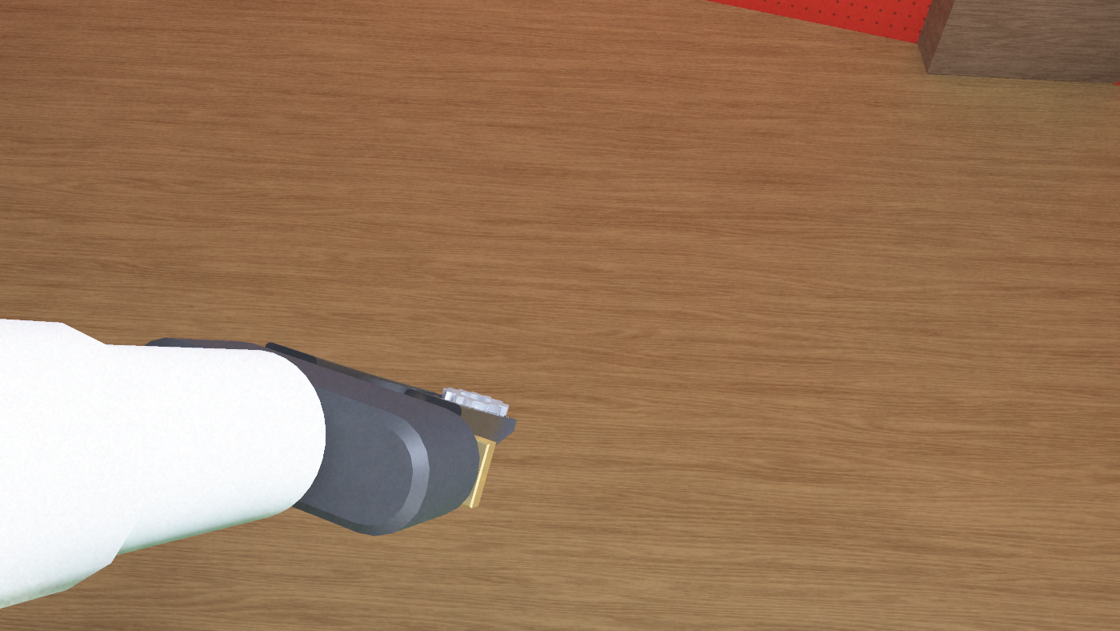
The distance between the lens and pixel (478, 7) is 224 cm.
Checking pixel (408, 141) against pixel (763, 406), the farther from the camera turns out to be pixel (408, 141).
The vector from pixel (770, 229) to pixel (478, 7) has a length of 93 cm.
